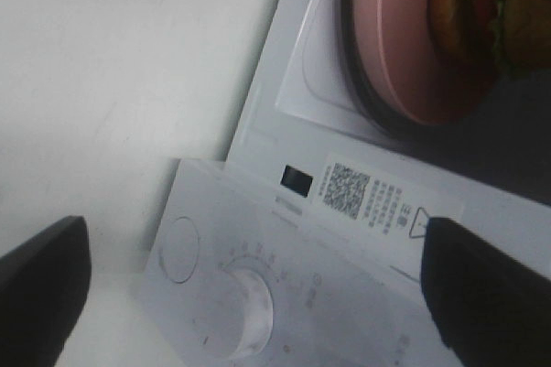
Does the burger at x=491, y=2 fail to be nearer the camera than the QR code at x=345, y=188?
Yes
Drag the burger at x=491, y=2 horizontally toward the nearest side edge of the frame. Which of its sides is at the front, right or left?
Right
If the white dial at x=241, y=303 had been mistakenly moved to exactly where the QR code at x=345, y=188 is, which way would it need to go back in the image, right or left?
Left
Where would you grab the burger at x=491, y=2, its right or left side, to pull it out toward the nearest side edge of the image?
Right
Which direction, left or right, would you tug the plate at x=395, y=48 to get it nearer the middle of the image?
Left
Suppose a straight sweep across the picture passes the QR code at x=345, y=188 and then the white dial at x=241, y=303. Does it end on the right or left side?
Left
